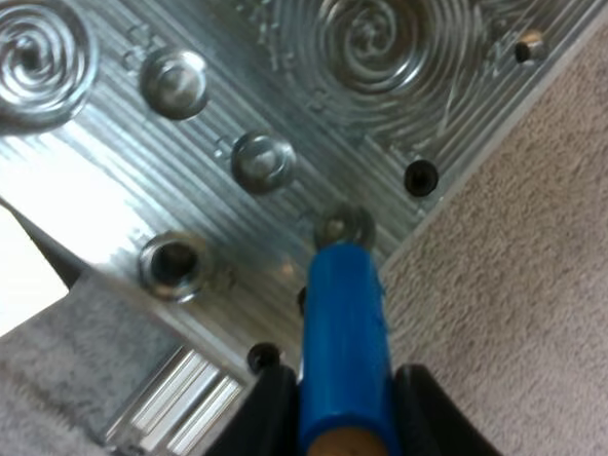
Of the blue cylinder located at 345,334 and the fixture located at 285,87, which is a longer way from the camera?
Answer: The fixture is more distant.
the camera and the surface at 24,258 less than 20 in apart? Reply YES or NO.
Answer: YES
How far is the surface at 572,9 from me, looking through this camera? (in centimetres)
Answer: About 17.8 cm.
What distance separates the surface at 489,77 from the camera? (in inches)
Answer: It's 7.0 in away.
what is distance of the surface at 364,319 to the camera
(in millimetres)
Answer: It's 111 mm away.
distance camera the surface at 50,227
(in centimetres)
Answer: About 16.3 cm from the camera.
